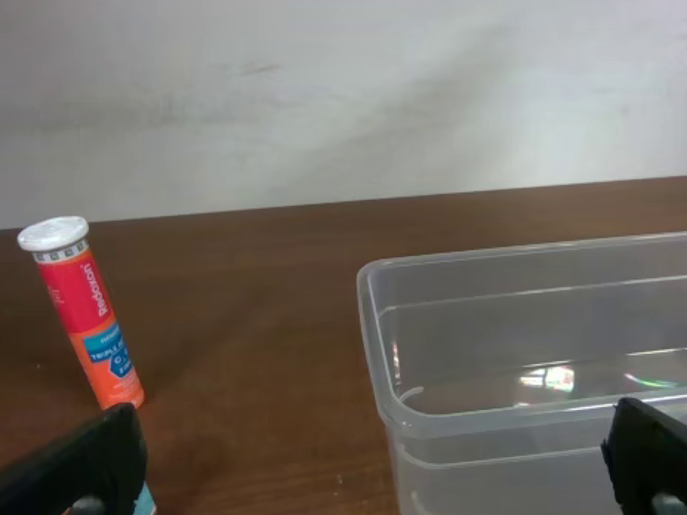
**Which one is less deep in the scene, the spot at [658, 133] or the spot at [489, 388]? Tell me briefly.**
The closer one is the spot at [489, 388].

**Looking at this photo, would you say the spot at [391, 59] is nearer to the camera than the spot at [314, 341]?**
no

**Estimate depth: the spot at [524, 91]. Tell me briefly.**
Maybe 584 millimeters.

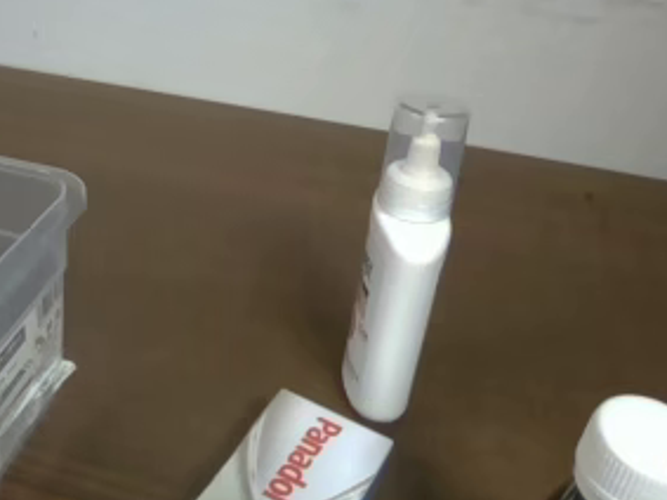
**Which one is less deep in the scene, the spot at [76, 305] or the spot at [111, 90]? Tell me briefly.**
The closer one is the spot at [76, 305].

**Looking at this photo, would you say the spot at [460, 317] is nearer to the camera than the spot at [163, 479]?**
no

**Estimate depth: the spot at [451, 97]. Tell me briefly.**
Maybe 619 millimeters.

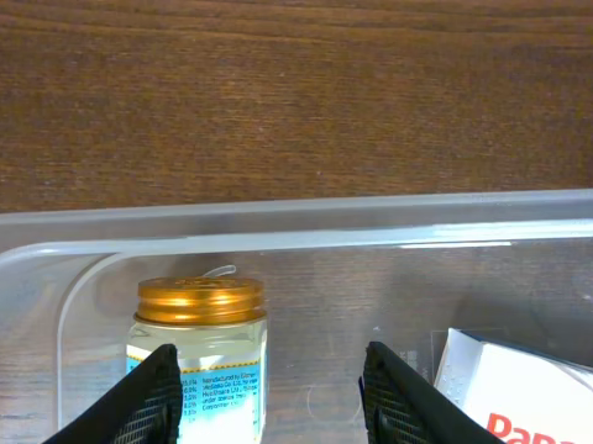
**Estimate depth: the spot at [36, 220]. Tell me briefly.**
Maybe 151 millimeters.

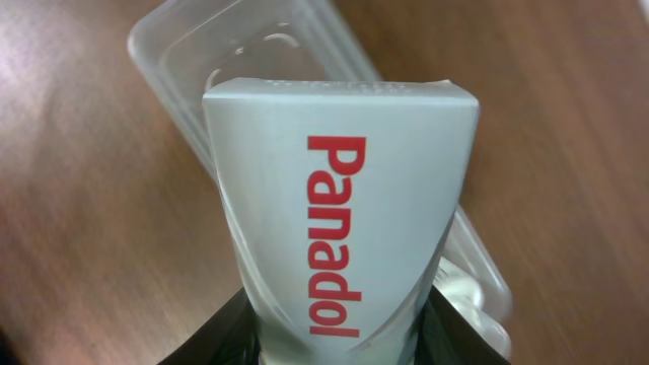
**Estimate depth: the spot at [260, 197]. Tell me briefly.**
Maybe 69 millimeters.

